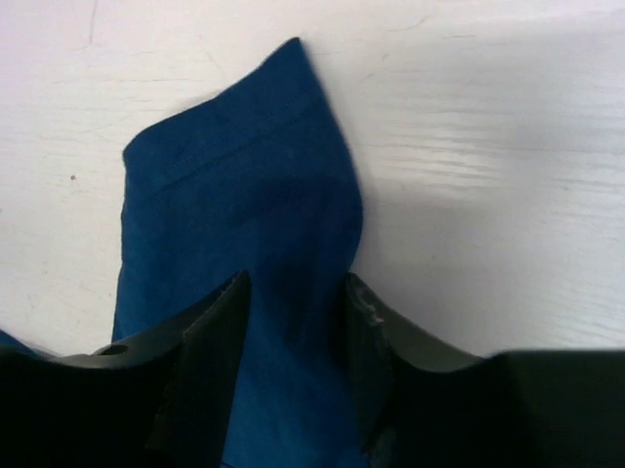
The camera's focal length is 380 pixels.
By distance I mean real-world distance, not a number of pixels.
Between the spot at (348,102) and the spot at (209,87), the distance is 6 cm.
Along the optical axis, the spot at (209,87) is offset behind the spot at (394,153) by 3 cm.
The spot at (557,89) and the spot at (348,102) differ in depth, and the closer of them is the spot at (557,89).
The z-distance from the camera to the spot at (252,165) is 15 cm.
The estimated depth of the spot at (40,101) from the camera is 21 cm.
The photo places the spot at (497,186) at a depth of 12 cm.
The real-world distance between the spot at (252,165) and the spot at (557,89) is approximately 10 cm.
